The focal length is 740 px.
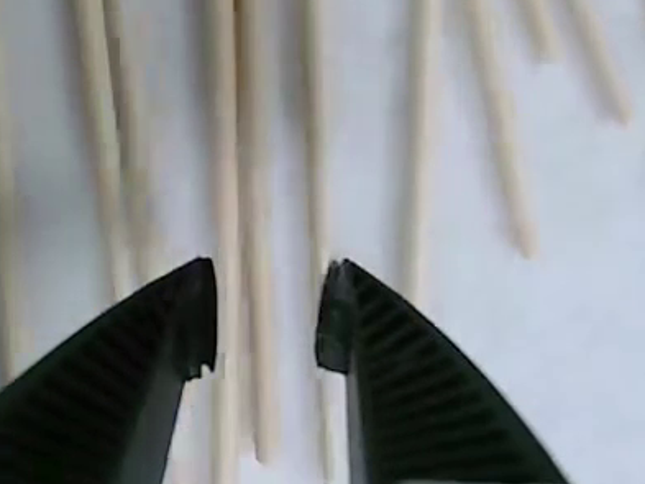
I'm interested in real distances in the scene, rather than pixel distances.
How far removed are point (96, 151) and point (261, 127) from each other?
0.115 ft

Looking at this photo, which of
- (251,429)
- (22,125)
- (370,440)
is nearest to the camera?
(370,440)

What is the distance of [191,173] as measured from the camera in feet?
0.507

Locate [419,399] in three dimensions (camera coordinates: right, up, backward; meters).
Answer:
(0.013, -0.021, -0.101)

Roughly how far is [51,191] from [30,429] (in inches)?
2.70

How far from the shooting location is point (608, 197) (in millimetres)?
179

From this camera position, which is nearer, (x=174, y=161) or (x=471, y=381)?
(x=471, y=381)

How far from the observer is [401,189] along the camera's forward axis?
0.167 m

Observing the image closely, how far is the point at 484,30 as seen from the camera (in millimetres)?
164

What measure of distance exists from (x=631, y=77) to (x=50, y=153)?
131mm

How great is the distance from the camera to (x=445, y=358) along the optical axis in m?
0.110

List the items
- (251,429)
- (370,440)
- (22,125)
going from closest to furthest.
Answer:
(370,440)
(22,125)
(251,429)

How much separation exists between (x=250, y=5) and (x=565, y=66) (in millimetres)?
73

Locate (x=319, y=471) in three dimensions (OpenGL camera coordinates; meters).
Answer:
(-0.001, -0.053, -0.174)

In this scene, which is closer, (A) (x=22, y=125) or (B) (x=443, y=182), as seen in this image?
(A) (x=22, y=125)

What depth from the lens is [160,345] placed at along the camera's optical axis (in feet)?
0.364

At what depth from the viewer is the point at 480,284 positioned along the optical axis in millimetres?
175

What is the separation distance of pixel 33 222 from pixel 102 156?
0.064 feet

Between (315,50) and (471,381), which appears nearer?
(471,381)

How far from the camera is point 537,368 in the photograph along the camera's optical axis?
183 mm

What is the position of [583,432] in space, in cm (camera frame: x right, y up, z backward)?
(6.3, -4.6, -18.9)

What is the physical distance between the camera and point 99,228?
15.2cm
